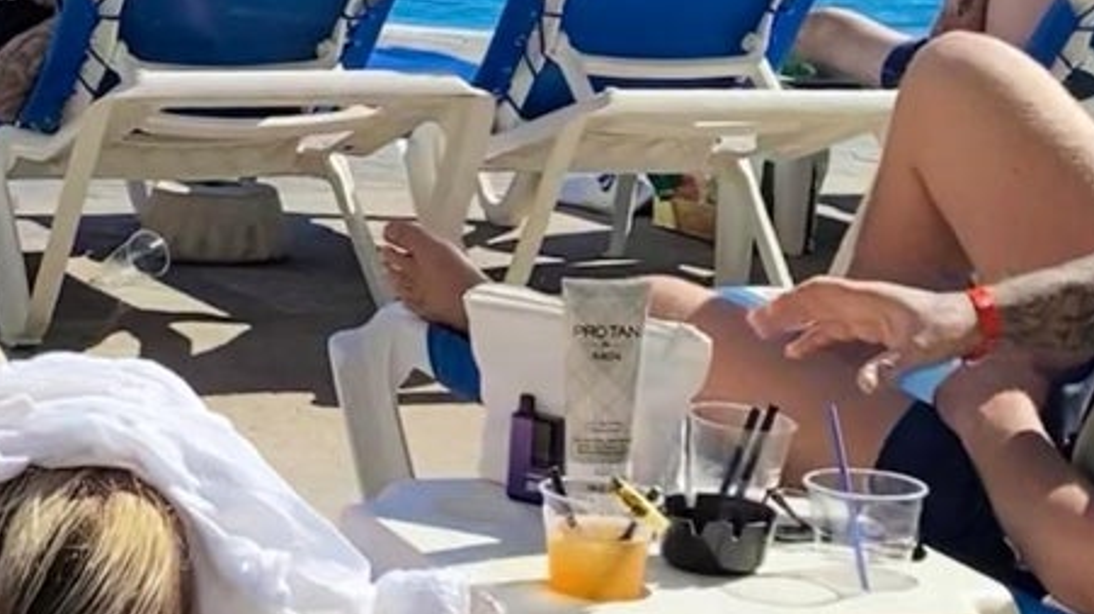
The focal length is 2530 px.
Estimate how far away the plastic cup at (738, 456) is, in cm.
230.7
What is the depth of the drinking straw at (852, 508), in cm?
223.8
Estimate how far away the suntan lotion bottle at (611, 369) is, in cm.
225.2
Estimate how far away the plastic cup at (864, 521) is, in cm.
225.0
